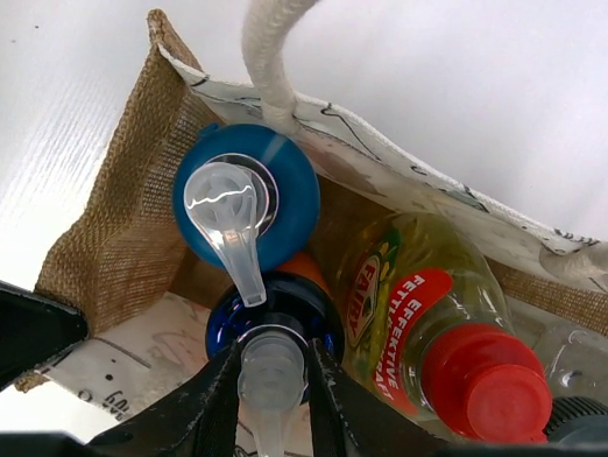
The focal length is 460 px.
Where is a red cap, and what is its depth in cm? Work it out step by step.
Position in the image: (485, 385)
Opposite edges: (422, 383), (545, 383)
Apparent size = 545 - 422 = 123 px
Actual size: about 3.0 cm
Distance from the camera = focal length * actual size / apparent size = 460 * 3.0 / 123 = 11.2 cm
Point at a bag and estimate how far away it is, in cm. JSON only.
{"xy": [122, 255], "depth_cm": 19.8}
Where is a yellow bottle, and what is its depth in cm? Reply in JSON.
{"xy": [432, 349], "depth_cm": 12.7}
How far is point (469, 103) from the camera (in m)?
0.289
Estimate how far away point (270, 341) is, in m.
0.145
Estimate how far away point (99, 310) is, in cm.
18.6
